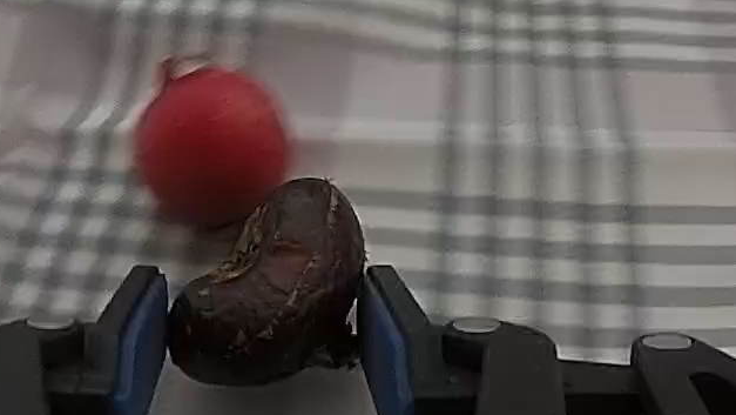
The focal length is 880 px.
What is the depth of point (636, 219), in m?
0.183
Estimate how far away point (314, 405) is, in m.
0.163
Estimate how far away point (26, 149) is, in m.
0.223
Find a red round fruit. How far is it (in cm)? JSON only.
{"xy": [211, 142], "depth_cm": 18.1}
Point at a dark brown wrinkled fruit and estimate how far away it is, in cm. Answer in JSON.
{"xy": [272, 301], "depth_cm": 12.6}
